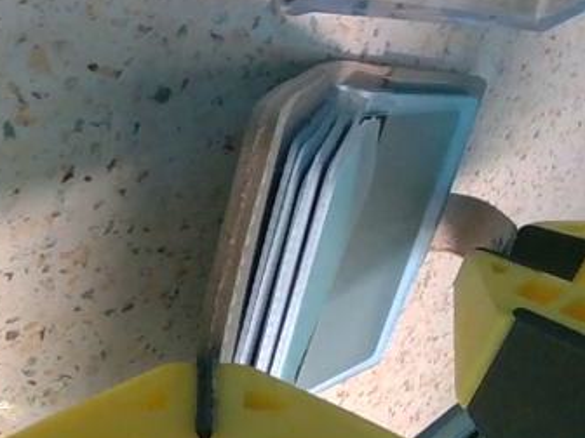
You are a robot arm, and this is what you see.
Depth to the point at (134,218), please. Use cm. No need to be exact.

13 cm

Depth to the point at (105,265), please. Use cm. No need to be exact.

13 cm

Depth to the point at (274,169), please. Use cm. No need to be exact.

14 cm

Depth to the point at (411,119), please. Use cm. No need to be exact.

18 cm

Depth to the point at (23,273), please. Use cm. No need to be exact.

12 cm

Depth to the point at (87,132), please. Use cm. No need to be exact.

11 cm

